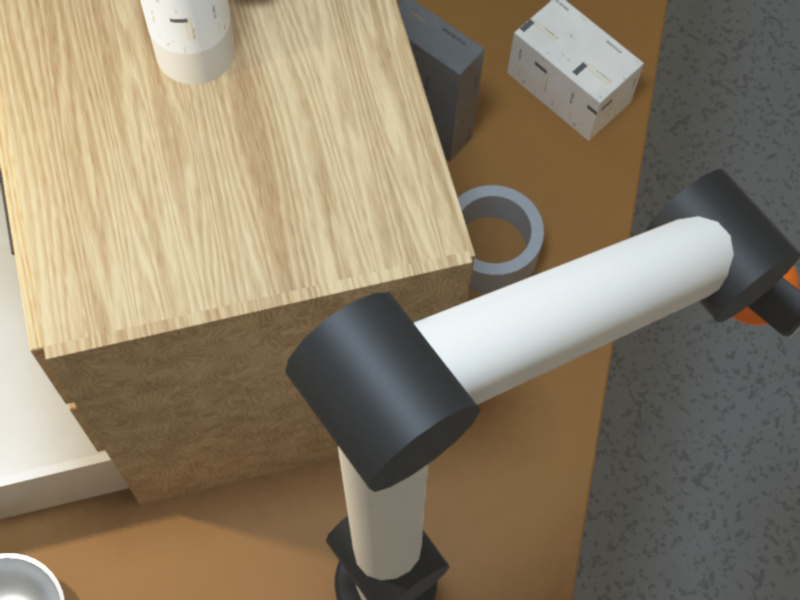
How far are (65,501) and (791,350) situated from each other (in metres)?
1.509

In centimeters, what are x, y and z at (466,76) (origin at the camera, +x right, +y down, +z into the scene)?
(6.4, -21.6, 126.5)

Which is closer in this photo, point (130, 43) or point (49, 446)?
point (130, 43)

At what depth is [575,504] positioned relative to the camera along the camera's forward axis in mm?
1257

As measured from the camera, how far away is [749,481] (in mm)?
2246

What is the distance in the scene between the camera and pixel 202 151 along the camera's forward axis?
3.122ft

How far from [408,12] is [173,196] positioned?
1.408 feet

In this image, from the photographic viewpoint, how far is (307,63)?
0.983 meters

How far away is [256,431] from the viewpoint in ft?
3.736

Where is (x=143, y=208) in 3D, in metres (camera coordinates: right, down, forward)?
(-0.183, -0.065, 0.932)

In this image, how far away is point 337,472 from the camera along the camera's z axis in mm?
1265

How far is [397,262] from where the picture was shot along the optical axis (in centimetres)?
92.0

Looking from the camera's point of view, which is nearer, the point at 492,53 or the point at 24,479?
the point at 24,479

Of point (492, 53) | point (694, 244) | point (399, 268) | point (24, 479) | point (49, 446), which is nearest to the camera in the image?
point (694, 244)

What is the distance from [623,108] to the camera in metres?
1.431

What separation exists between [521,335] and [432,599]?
0.527 m

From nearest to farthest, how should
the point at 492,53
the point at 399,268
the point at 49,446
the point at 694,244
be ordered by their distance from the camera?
1. the point at 694,244
2. the point at 399,268
3. the point at 49,446
4. the point at 492,53

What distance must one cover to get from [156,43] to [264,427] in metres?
0.357

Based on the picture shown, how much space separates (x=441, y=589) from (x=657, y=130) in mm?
1497

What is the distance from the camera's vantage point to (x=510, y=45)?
1463 mm

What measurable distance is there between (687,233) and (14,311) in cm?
74.1

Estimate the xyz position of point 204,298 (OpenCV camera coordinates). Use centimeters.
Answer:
(-13.6, -0.1, 90.6)
